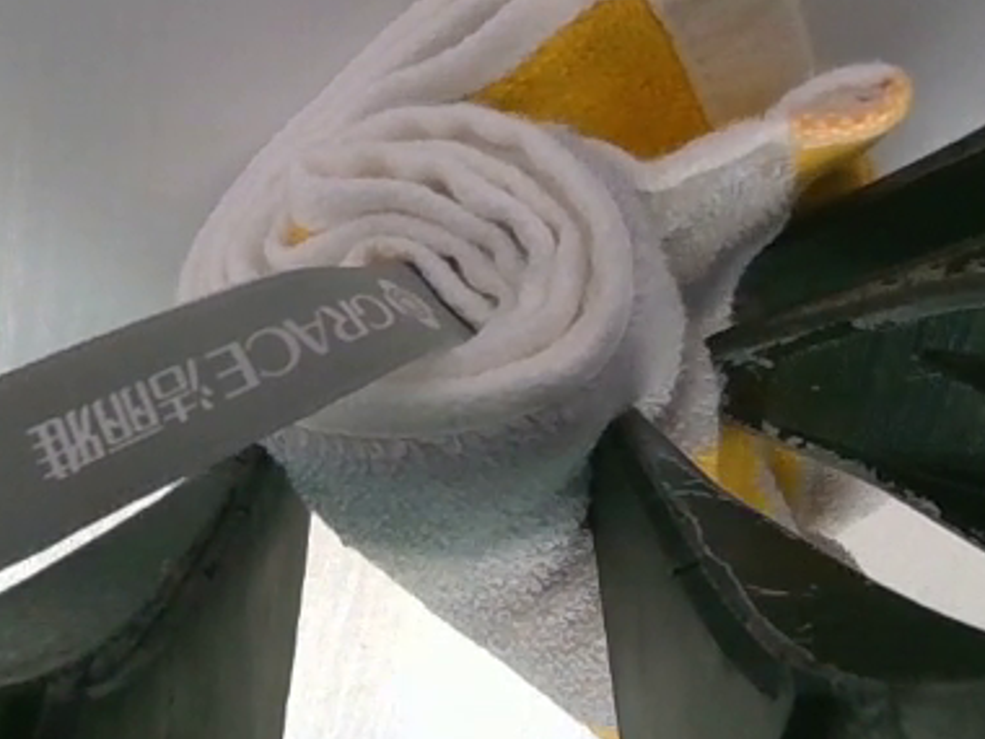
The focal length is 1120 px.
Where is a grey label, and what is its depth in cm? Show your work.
Pixel: (151, 418)
Edge pixels: (150, 319), (211, 462)
Size in the image = sqrt((211 - 150)^2 + (462 - 319)^2) = 155 px
Real size ≈ 1.4 cm
Depth = focal length * real size / size in the image = 1120 * 1.4 / 155 = 10.1 cm
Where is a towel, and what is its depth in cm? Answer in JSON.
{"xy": [571, 141], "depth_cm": 13.1}
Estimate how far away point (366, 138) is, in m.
0.134
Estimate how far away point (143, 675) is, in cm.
6.8
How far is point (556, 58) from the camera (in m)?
0.138
